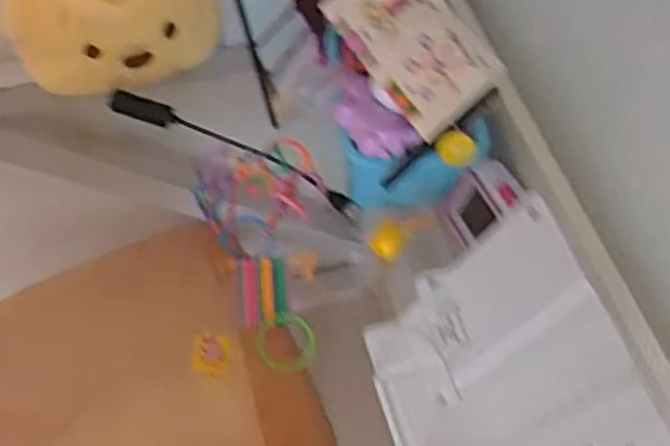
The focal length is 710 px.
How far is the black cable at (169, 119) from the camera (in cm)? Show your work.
Endpoints: (109, 95), (353, 205)
Physical size ≈ 25.3 cm
Size in pixels = √((353 - 109)² + (205 - 95)²) = 268 px
Distance = focal length · physical size / size in pixels = 710 · 25.3 / 268 = 67.0 cm
